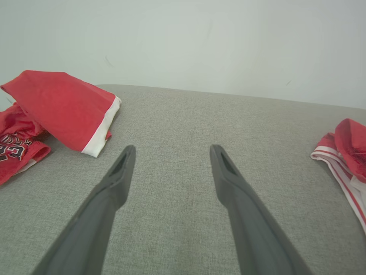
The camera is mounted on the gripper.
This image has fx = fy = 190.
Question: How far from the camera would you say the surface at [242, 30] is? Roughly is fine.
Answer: 535 mm

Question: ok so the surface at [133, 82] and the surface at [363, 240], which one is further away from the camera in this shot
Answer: the surface at [133, 82]

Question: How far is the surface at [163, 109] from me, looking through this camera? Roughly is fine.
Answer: 350 mm

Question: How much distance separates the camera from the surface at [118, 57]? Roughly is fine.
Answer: 590 mm

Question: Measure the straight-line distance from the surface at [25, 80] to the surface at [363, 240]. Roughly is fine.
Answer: 397 mm

